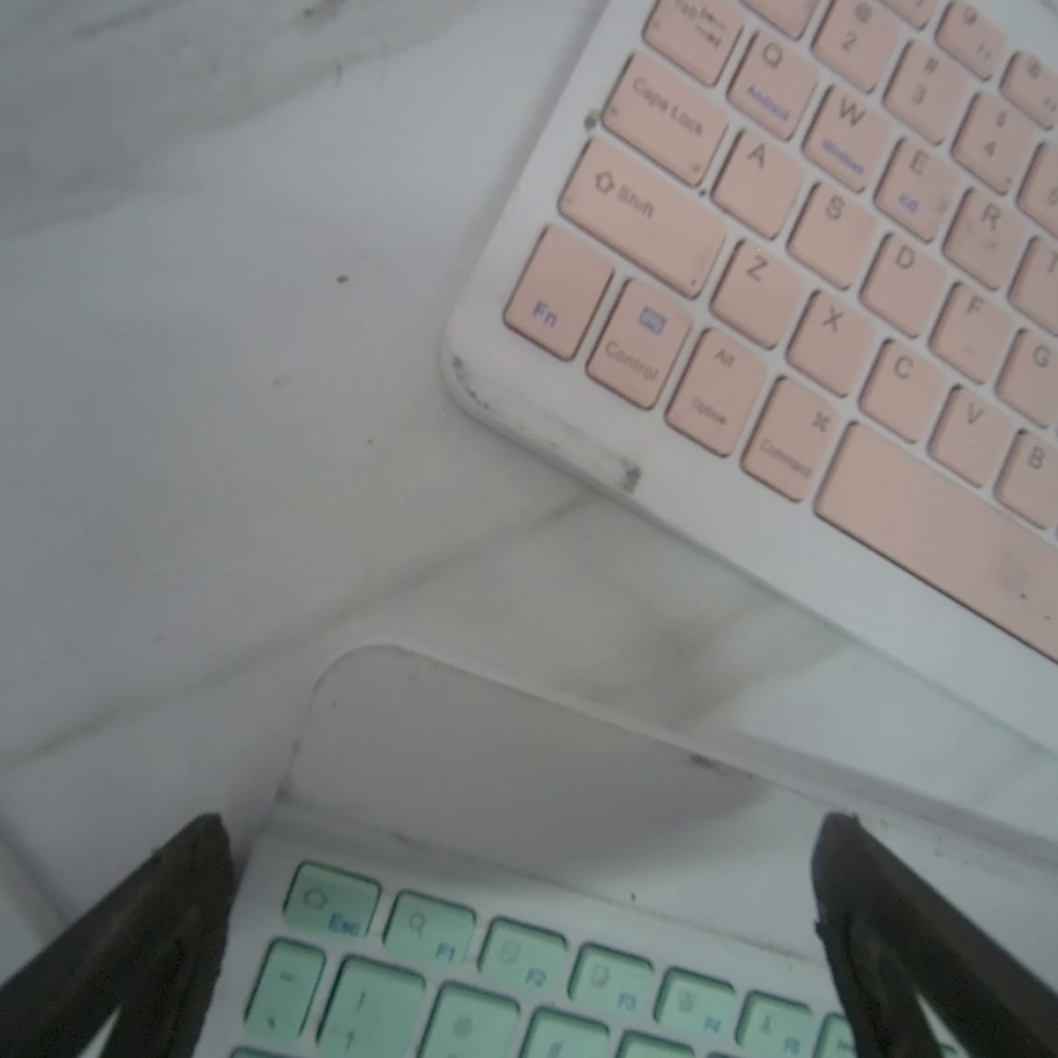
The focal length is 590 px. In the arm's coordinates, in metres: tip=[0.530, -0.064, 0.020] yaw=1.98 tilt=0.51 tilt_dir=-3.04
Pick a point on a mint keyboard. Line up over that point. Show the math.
Mint keyboard: at (443, 979)
Where the gripper would land: (520, 826)
Gap right in the picture ≈ -0.013 m
Gap up in the picture ≈ -0.024 m
Picture right, in the arm's axes = (cos(yaw), sin(yaw)) = (cos(1.98), sin(1.98)) = (-0.398, 0.917)
Picture up, in the arm's axes = (-sin(yaw), cos(yaw)) = (-0.917, -0.398)
Move = gap right × picture right + gap up × picture up = -0.013 × (-0.398, 0.917) + (-0.024) × (-0.917, -0.398) = (0.027, -0.002) m
New position = tip + move = (0.530, -0.064) + (0.027, -0.002) = (0.557, -0.066) m
Length of the move = √(0.027² + (-0.002)²) = 0.027 m
Already lined up (within 0.02 m)? 0.027 ≥ 0.02, so no
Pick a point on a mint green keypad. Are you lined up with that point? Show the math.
Mint green keypad: at (372, 1016)
Where the gripper would land: (520, 826)
Gap right in the picture ≈ -0.025 m
Gap up in the picture ≈ -0.027 m
Picture right, in the arm's axes = (cos(yaw), sin(yaw)) = (cos(1.98), sin(1.98)) = (-0.398, 0.917)
Picture up, in the arm's axes = (-sin(yaw), cos(yaw)) = (-0.917, -0.398)
Move = gap right × picture right + gap up × picture up = -0.025 × (-0.398, 0.917) + (-0.027) × (-0.917, -0.398) = (0.035, -0.012) m
New position = tip + move = (0.530, -0.064) + (0.035, -0.012) = (0.565, -0.076) m
Length of the move = √(0.035² + (-0.012)²) = 0.037 m
Lined up (within 0.02 m)? 0.037 ≥ 0.02, so no
